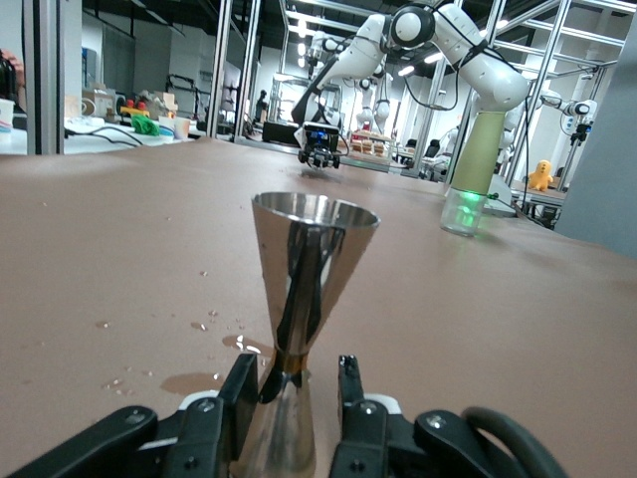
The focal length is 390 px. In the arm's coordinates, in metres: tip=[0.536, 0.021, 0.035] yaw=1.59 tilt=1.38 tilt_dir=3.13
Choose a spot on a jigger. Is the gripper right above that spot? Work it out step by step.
Jigger: at (313, 238)
Going straight down, the gripper lands at: (297, 389)
Gap right in the picture ~ -0.004 m
Gap up in the picture ~ -0.020 m (measured in the arm's xy plane; from this camera angle, the point appears above the landing spot)
Picture right, in the arm's axes = (cos(yaw), sin(yaw)) = (cos(1.59), sin(1.59)) = (-0.019, 1.000)
Picture up, in the arm's axes = (-sin(yaw), cos(yaw)) = (-1.000, -0.019)
Move = gap right * picture right + gap up * picture up = -0.004 * (-0.019, 1.000) + (-0.020) * (-1.000, -0.019) = (0.020, -0.004) m
New position = tip + move = (0.536, 0.021) + (0.020, -0.004) = (0.556, 0.017) m
Distance to move = sqrt(0.020**2 + (-0.004)**2) = 0.02040 m
Lined up (within 0.02 m)? 0.02040 >= 0.02, so no
